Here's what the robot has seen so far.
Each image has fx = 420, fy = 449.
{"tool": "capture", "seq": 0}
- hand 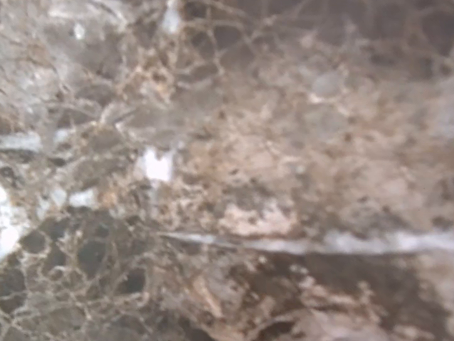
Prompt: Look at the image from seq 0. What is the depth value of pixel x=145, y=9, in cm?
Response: approx. 10.8 cm

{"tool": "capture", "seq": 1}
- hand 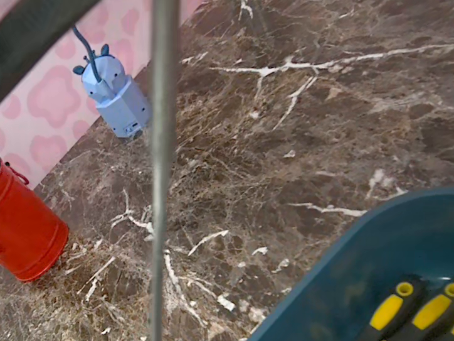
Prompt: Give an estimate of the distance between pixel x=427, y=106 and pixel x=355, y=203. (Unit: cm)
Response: approx. 9.8 cm

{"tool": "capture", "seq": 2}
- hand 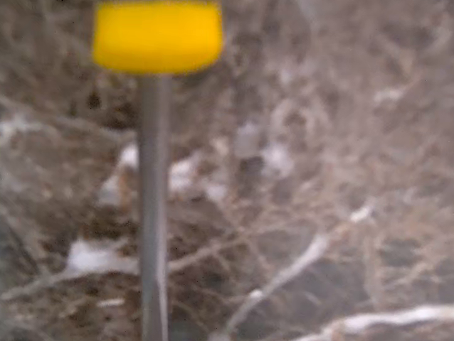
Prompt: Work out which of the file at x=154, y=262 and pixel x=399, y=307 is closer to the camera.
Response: the file at x=154, y=262

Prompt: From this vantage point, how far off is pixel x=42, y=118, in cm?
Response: approx. 5.7 cm

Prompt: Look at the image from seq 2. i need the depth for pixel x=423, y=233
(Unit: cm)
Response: approx. 8.4 cm

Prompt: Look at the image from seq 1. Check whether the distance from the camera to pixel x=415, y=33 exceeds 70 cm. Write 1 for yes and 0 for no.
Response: 0

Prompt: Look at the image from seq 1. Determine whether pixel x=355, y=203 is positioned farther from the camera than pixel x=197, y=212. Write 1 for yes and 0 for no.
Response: 0

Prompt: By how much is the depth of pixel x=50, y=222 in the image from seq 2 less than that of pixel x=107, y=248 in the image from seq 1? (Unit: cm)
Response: 38.8 cm

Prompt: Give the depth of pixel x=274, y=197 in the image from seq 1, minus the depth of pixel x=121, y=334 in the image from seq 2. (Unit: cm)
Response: 32.4 cm

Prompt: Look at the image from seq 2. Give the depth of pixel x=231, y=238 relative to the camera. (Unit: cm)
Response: approx. 7.3 cm

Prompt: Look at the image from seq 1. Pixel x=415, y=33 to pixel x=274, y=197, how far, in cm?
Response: approx. 19.7 cm

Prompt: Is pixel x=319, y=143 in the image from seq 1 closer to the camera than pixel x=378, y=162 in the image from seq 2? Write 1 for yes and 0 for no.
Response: 0

